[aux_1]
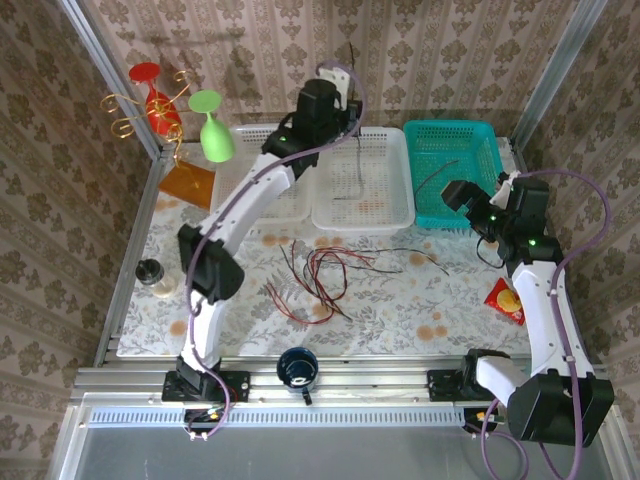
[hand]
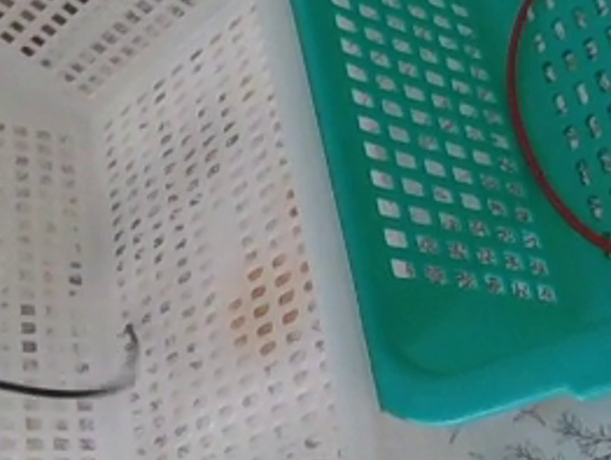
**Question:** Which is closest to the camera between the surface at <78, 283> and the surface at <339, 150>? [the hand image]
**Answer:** the surface at <339, 150>

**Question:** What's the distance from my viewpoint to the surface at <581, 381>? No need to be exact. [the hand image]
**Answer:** 217 millimeters

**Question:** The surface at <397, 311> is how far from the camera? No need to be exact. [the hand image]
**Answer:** 265 millimeters

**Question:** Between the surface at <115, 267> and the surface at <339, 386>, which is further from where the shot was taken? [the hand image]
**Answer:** the surface at <115, 267>

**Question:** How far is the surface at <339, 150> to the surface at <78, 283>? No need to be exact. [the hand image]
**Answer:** 272 millimeters

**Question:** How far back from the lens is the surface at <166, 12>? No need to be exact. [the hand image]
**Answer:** 503 millimeters

